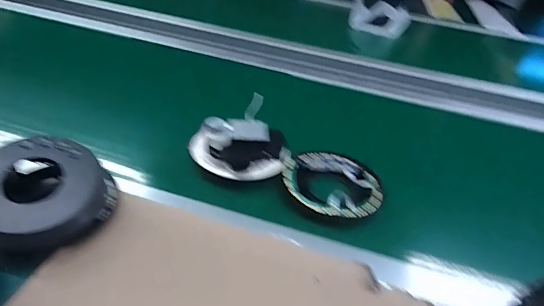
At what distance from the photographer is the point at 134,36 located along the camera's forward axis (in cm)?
85.8

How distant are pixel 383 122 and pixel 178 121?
0.552 metres

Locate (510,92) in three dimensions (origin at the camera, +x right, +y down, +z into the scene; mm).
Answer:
(503, -129, 805)

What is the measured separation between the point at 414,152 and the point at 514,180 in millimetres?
222

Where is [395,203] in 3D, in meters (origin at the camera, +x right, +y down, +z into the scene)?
(0.307, 0.126, 0.949)

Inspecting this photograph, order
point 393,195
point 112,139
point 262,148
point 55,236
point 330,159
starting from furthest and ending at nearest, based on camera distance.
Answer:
point 112,139 → point 393,195 → point 330,159 → point 262,148 → point 55,236

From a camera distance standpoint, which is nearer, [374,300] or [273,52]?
[374,300]

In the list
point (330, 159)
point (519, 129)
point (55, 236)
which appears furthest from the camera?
point (519, 129)

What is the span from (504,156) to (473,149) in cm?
6.5

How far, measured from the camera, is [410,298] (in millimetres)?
378

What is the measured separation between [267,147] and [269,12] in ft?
3.308

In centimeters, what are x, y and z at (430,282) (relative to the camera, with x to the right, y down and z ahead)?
(16.9, 13.8, 40.8)

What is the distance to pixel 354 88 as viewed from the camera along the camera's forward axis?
30.50 inches

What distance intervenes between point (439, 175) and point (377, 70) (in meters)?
0.290

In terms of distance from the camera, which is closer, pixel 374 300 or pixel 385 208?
pixel 374 300

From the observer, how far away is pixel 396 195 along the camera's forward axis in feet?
3.097

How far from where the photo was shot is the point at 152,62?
0.912 m

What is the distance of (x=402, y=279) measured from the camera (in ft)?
1.356

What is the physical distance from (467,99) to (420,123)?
105mm

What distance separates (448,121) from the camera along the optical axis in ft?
2.712

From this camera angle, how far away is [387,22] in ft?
3.457

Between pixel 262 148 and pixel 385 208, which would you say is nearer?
pixel 262 148

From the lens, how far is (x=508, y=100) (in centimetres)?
79.6
